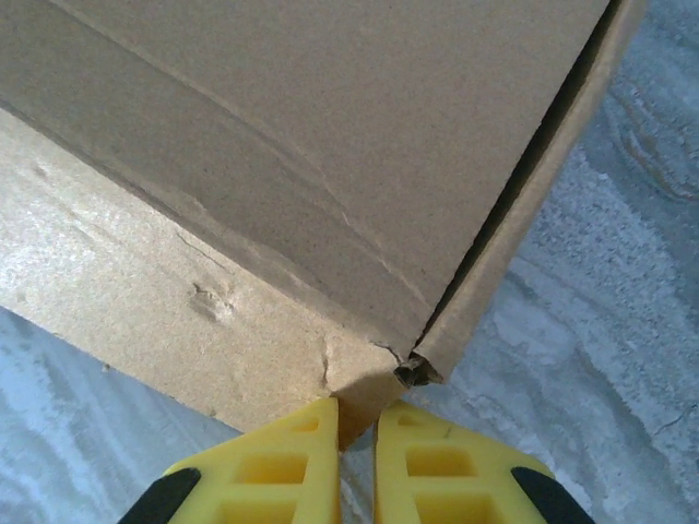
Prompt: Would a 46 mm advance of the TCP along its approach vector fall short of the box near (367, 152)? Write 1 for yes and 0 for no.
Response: 0

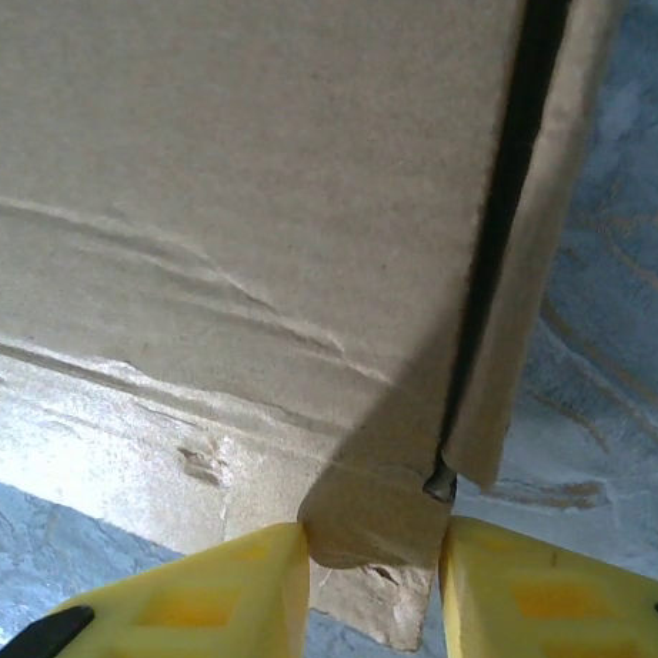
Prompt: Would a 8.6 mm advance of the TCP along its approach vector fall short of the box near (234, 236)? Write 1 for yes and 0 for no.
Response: 1

